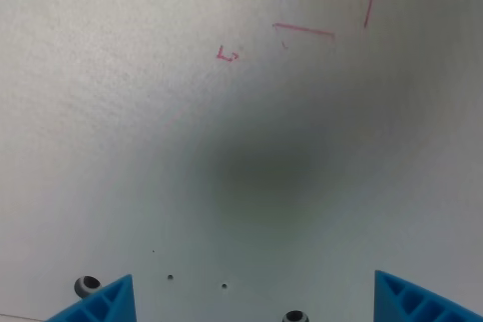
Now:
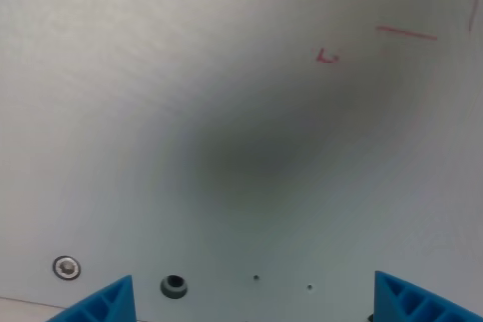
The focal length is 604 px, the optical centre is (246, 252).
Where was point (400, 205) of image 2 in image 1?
[308, 204]
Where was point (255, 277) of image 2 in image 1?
[170, 277]
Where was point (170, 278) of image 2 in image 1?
[85, 279]
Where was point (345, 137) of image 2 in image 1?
[249, 136]
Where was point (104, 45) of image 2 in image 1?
[2, 46]
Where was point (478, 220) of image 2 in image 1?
[385, 218]
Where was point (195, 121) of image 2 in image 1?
[98, 121]
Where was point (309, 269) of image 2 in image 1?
[223, 268]
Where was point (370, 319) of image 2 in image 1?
[291, 318]
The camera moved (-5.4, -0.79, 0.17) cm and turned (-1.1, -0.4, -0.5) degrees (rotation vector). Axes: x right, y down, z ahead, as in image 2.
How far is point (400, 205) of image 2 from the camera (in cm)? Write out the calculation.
Same point in image 1: (308, 204)
Lens distortion: small
With the camera's turn undone = (308, 204) rotated by (1.1, 0.4, 0.5) degrees = (313, 193)
Shift in x = 313 - 400 = -87 px
Pixels from centre = 313 - 246 = 67 px
Depth = (focal length × move right - pixels from centre × move ahead) / shift = (604 × (-5.4) - 67 × 0.17) / (-87) = (-3261.6 - 11.39) / (-87) = -3272.99 / (-87) = 37.6 cm
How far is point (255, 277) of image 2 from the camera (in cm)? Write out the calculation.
Same point in image 1: (170, 277)
Lens distortion: small
With the camera's turn undone = (170, 277) rotated by (1.1, 0.4, 0.5) degrees = (174, 265)
Shift in x = 174 - 255 = -81 px
Pixels from centre = 174 - 246 = -72 px
Depth = (focal length × move right - pixels from centre × move ahead) / shift = (604 × (-5.4) - (-72) × 0.17) / (-81) = (-3261.6 - (-12.24)) / (-81) = -3249.36 / (-81) = 40.1 cm
